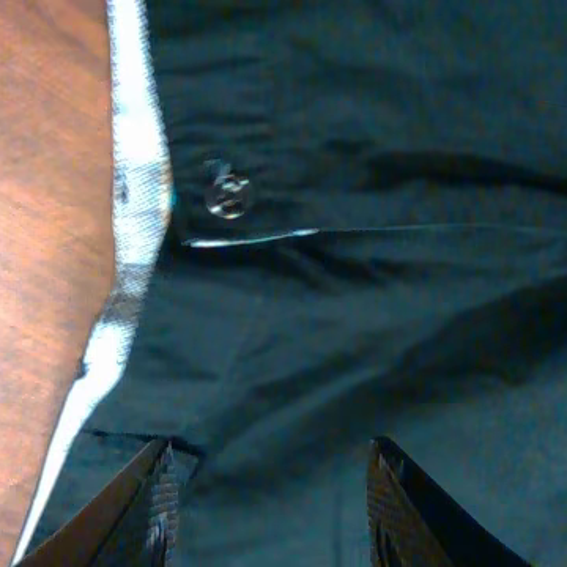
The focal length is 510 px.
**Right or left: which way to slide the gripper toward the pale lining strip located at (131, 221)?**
My answer: left.

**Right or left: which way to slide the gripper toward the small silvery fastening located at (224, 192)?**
My answer: left.

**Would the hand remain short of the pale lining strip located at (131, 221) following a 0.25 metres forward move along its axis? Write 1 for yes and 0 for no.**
0

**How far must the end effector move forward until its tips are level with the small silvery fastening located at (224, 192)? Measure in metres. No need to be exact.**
Around 0.12 metres to go.

